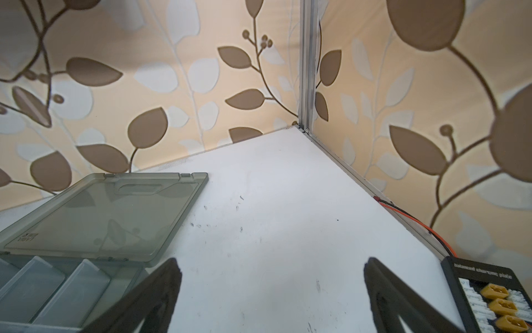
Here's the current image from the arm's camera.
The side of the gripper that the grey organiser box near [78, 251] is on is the left.
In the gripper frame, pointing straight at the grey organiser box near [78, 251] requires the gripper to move down.
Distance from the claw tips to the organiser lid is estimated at 15.4 in.
